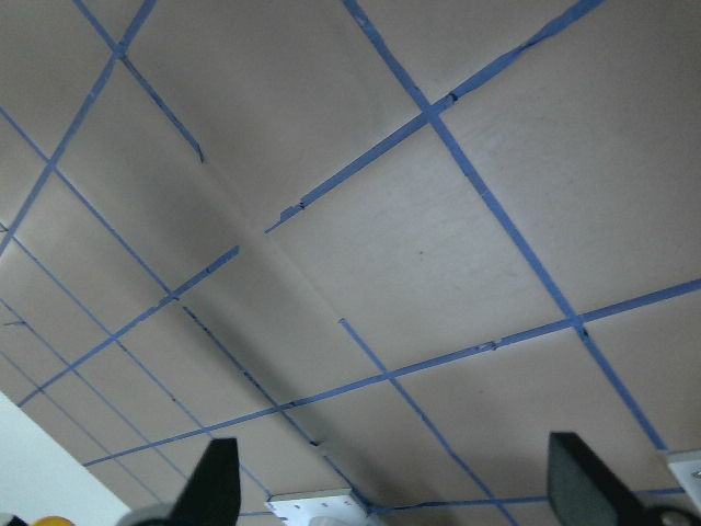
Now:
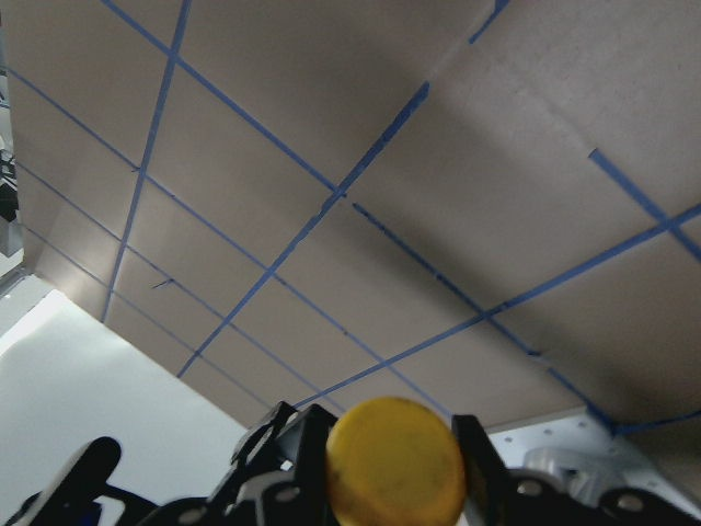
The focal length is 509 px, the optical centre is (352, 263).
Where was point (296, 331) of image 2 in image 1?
[132, 389]
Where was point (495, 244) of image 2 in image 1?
[284, 361]
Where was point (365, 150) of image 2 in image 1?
[194, 274]
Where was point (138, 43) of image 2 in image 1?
[22, 147]
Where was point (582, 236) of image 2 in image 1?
[339, 369]
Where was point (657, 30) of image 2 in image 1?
[373, 262]
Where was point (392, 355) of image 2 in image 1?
[210, 424]
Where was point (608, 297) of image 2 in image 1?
[358, 413]
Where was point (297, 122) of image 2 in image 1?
[144, 240]
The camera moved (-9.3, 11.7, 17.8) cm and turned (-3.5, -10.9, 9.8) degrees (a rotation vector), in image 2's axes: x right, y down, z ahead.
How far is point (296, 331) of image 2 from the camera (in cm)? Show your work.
Match in image 1: (132, 389)
Lens distortion: small
Corrected for the turn = (132, 389) rotated by (3.5, 10.9, -9.8) degrees = (261, 375)
Parallax in y = 375 − 331 = 44 px
Pixels from centre = 375 − 263 = 112 px
Depth = (focal length × move down − pixels from centre × move ahead) ÷ parallax = (509 × 11.7 − 112 × 17.8) ÷ 44 = (5955.3 − 1993.6) ÷ 44 = 3961.7 ÷ 44 = 90.0 cm
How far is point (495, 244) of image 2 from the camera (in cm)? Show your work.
Match in image 1: (284, 361)
Lens distortion: small
Corrected for the turn = (284, 361) rotated by (3.5, 10.9, -9.8) degrees = (396, 331)
Parallax in x = 396 − 495 = -99 px
Pixels from centre = 396 − 352 = 44 px
Depth = (focal length × move right − pixels from centre × move ahead) ÷ parallax = (509 × (-9.3) − 44 × 17.8) ÷ (-99) = (-4733.7 − 783.2) ÷ (-99) = -5516.9 ÷ (-99) = 55.7 cm
